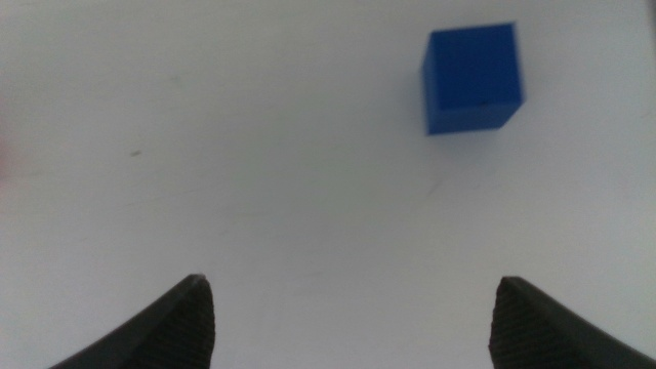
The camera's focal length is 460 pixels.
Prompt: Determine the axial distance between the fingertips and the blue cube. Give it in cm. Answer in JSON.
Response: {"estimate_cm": 18.5}

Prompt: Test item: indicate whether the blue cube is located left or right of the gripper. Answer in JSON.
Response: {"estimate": "right"}

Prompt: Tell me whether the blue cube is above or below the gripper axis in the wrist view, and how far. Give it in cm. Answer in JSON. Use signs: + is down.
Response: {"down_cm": -3.8}

